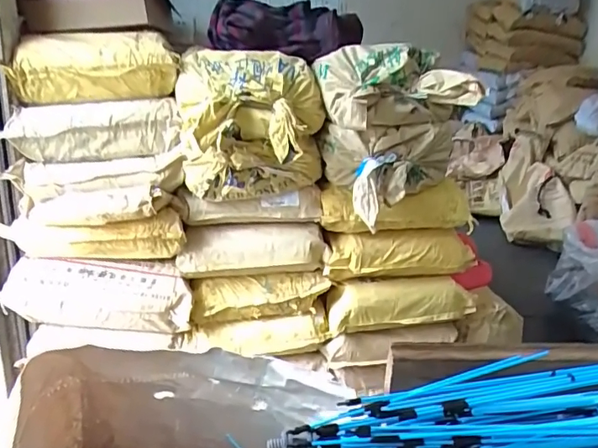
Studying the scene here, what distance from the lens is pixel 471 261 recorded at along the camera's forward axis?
138.5cm

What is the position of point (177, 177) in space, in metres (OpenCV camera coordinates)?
(-0.308, -0.119, 1.284)

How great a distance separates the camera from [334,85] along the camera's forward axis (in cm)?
128.6

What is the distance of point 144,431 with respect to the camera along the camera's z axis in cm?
72.3

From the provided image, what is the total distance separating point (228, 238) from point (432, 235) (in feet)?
1.877

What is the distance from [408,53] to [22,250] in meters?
1.089

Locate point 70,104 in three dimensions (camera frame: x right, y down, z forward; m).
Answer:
(-0.539, -0.282, 1.201)

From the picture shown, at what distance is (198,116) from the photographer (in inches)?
45.72

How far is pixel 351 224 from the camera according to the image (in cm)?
135.4

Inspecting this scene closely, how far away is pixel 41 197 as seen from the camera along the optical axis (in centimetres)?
123.3

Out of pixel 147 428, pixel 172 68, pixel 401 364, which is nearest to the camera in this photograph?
pixel 401 364

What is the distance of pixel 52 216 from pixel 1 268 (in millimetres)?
189

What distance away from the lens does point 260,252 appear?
1374mm

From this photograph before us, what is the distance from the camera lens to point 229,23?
1.285 metres

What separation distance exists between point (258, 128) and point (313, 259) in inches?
15.12

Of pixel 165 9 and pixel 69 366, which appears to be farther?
pixel 165 9

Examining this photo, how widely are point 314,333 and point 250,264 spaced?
264 millimetres

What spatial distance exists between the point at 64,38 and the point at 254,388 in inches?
38.74

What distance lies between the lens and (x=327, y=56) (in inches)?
50.55

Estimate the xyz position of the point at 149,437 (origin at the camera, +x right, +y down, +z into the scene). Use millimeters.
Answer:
(-215, 308, 729)

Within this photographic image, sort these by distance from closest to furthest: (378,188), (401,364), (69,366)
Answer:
(401,364) < (69,366) < (378,188)

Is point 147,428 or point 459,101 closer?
point 147,428

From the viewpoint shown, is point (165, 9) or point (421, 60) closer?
point (421, 60)
